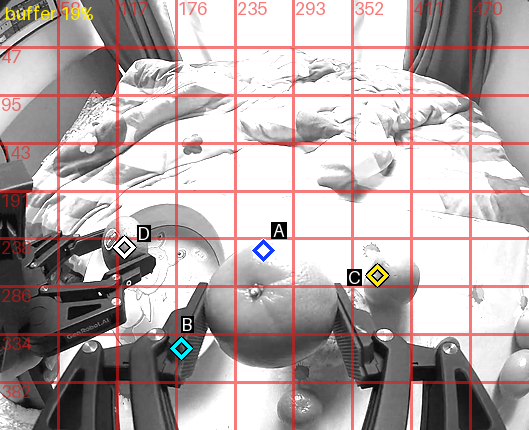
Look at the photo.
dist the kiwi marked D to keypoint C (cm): 21.8
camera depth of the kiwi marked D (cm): 17.9
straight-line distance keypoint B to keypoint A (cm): 5.1
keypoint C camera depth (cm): 17.8
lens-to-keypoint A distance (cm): 9.7
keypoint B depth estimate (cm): 7.0
